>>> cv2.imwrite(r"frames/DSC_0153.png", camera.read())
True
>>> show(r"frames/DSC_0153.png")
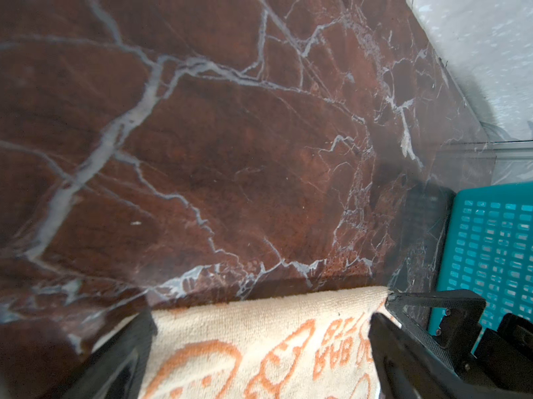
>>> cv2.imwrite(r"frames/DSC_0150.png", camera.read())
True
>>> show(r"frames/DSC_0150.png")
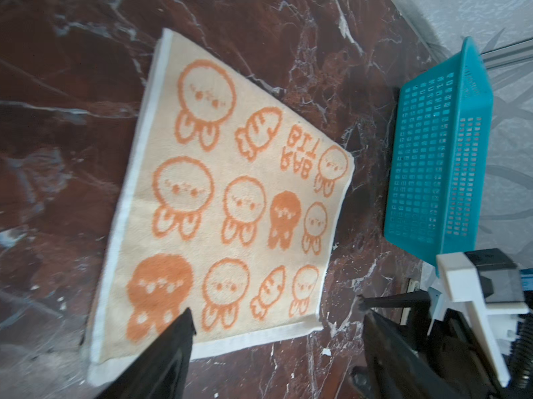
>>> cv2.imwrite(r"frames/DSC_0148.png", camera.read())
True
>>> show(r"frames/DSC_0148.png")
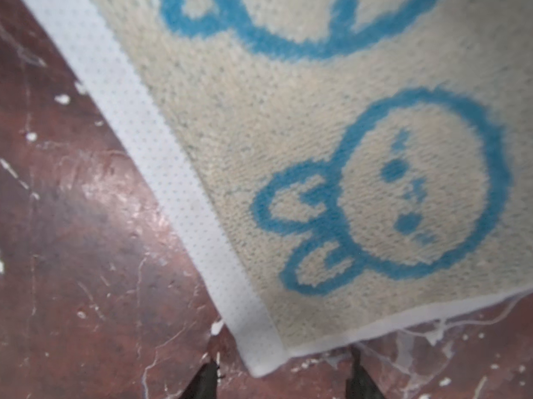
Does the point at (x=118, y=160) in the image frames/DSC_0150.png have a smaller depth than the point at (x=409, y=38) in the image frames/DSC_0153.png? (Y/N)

Y.

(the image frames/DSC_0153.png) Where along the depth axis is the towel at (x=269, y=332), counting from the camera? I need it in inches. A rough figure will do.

5 in.

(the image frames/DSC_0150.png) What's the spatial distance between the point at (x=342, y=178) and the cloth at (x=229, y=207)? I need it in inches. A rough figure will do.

7 in.

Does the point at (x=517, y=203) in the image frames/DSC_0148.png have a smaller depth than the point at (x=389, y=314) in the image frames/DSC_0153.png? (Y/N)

Y.

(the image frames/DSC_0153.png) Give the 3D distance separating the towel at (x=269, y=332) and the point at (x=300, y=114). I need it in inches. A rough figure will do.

5 in.

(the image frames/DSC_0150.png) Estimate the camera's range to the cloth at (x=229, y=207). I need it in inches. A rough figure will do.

9 in.

